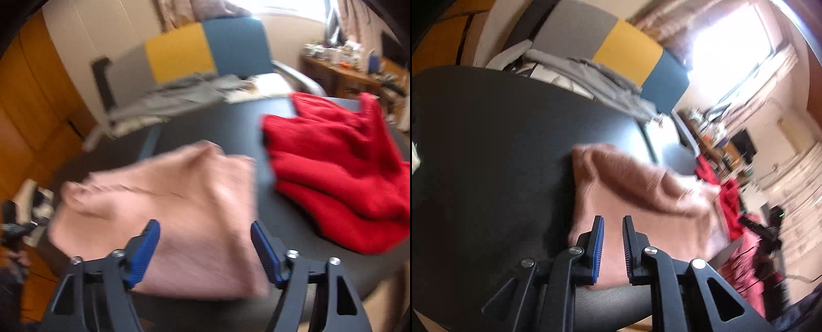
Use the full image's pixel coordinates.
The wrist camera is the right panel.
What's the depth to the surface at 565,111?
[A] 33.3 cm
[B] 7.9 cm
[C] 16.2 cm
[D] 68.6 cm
[A] 33.3 cm

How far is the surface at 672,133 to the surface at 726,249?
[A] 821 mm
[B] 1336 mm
[A] 821 mm

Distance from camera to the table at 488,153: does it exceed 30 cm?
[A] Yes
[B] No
[B] No

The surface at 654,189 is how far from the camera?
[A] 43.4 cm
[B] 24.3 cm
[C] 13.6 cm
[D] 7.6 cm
[B] 24.3 cm

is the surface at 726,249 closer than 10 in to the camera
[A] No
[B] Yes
[A] No

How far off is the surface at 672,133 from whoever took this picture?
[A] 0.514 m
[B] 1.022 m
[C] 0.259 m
[B] 1.022 m

